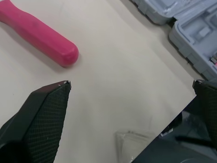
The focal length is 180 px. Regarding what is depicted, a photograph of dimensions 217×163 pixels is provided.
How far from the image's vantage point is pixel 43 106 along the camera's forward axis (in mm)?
70

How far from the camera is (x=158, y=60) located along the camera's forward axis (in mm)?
206

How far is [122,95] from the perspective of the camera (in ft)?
0.582

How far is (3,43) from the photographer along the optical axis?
0.542 ft

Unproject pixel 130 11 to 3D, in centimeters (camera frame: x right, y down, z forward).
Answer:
(2.8, -9.0, 22.8)

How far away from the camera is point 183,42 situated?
205 mm

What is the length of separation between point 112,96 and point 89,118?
3.0cm

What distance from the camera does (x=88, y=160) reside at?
0.147 m

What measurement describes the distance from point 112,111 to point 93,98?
2.1 cm

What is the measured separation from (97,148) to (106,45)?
0.104 metres

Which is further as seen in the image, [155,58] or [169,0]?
[169,0]

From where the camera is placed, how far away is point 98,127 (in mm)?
159

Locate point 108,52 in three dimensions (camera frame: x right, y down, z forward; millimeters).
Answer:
(0, -30, 193)

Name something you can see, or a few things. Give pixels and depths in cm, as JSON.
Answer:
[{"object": "pink screwdriver", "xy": [34, 32], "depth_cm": 16.0}]

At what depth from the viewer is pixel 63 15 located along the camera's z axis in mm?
198

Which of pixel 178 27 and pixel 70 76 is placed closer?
pixel 70 76

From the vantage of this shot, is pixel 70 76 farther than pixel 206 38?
No
